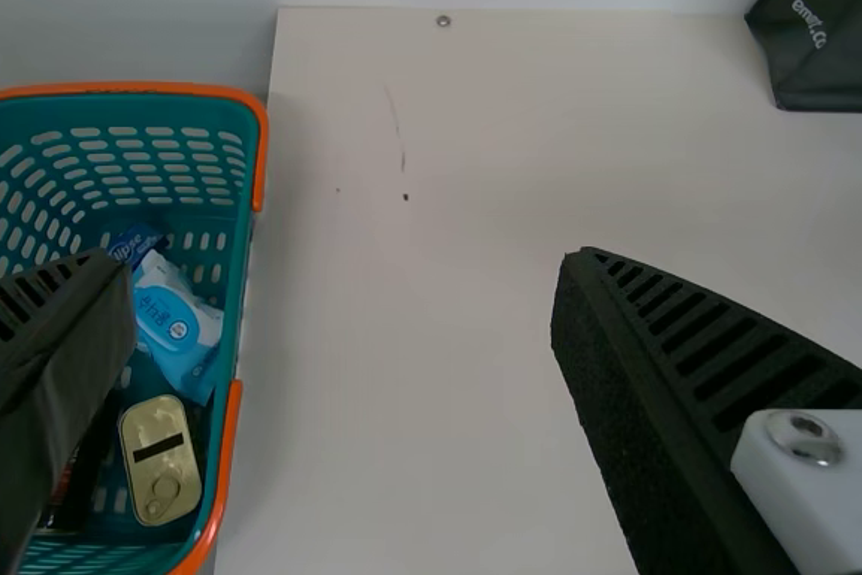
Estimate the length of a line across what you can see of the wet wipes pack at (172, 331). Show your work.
Real span ≈ 6.2 cm
Edge pixels: (151, 353), (201, 302)
Span in pixels = √((201 - 151)² + (353 - 302)²) = 71 px
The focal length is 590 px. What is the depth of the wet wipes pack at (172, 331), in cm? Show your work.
Depth = focal length · real span / span in pixels = 590 · 6.2 / 71 = 51.5 cm
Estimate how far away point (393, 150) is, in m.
0.519
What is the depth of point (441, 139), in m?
0.525
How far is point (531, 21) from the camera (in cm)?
59.2
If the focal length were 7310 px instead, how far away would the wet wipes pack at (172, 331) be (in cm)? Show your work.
Depth = focal length · real span / span in pixels = 7310 · 6.2 / 71 = 638.3 cm
